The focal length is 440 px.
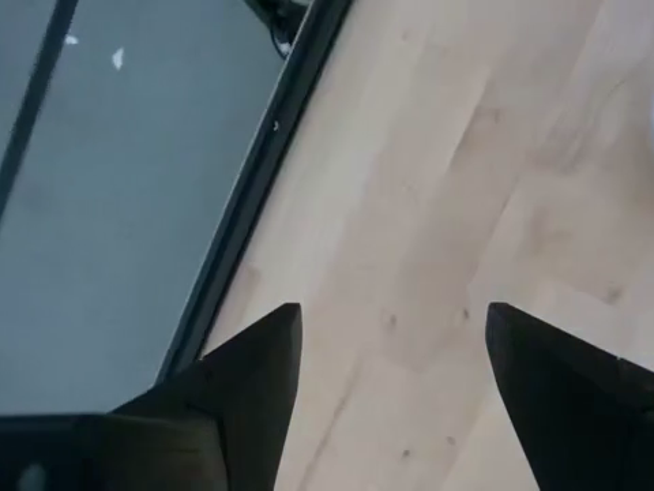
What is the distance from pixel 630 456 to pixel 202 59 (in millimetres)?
1350

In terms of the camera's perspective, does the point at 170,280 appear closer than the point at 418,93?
No

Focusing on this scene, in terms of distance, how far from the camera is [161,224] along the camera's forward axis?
128.9 centimetres

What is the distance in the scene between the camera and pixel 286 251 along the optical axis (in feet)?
1.096

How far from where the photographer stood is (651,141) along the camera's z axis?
0.271m

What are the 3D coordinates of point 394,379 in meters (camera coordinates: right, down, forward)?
(0.049, 0.097, 0.316)

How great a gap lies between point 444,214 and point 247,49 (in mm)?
1065

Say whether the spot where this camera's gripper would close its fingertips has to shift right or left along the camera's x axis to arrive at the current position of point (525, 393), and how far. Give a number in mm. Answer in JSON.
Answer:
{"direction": "right", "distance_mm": 22}

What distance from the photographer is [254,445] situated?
0.239 ft

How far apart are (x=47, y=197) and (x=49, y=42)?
457 millimetres

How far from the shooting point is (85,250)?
1.364 metres

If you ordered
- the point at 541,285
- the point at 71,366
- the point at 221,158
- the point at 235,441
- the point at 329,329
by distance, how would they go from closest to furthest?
the point at 235,441
the point at 541,285
the point at 329,329
the point at 221,158
the point at 71,366

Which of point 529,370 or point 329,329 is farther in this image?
point 329,329

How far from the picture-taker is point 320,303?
329mm

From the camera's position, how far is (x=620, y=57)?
0.275m

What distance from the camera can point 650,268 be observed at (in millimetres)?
273

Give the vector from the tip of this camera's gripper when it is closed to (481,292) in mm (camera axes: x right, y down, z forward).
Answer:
(90, 13, 192)

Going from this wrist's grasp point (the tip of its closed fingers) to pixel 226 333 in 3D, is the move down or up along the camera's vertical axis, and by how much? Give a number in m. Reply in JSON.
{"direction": "down", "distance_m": 0.048}

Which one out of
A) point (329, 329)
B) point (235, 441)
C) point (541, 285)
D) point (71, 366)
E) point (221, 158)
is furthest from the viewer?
point (71, 366)

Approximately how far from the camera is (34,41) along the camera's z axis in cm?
137.9

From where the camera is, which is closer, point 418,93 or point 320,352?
point 418,93

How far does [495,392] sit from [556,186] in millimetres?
148

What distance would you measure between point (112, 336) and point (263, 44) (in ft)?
3.102

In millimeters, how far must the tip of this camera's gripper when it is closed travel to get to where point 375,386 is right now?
228

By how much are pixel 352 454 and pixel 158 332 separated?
1106 mm

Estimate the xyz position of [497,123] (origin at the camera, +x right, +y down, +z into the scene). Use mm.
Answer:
(117, -84, 295)

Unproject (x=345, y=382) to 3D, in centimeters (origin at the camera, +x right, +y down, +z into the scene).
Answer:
(1.4, 10.1, 32.5)
